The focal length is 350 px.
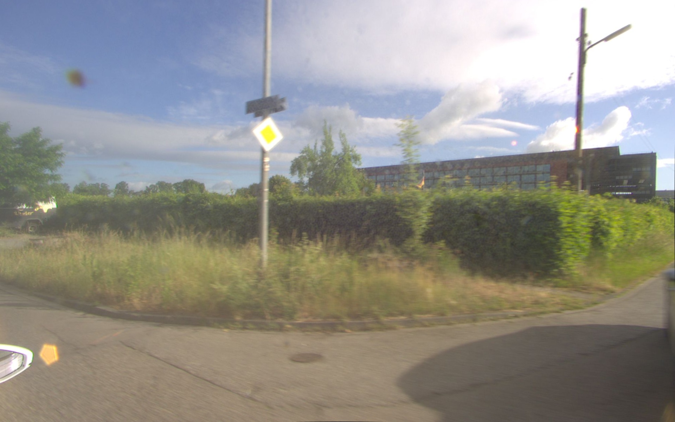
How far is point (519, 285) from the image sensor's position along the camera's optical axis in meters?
7.47

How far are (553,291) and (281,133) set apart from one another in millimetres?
6219

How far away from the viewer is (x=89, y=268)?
6275 millimetres

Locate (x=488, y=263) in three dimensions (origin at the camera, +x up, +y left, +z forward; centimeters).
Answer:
(-111, -375, 861)

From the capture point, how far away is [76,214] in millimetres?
22297

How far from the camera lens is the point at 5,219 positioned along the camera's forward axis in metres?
19.9

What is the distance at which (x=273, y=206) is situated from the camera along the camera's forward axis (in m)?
12.7

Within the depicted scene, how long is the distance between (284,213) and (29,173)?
48.6 feet

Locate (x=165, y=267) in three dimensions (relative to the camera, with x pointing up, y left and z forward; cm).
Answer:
(-92, 331, 664)

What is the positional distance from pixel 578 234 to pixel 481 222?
2.12m

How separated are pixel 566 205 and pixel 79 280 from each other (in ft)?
32.9

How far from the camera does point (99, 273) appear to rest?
627 centimetres

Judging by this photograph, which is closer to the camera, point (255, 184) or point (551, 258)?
point (551, 258)

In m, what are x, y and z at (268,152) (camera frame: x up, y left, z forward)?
(1.01, 1.14, 5.62)

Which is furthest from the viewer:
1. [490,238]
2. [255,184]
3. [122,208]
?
[255,184]

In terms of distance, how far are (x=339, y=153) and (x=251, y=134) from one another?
12.6 metres

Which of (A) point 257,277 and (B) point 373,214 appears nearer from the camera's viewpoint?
(A) point 257,277

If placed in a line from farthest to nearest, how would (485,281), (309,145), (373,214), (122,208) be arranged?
(122,208) → (309,145) → (373,214) → (485,281)

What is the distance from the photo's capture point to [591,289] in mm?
7277

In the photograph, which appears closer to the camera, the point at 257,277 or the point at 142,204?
the point at 257,277

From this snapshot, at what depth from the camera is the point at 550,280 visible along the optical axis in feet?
25.2

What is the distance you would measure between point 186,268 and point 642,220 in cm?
1574

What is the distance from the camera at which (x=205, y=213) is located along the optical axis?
14921mm
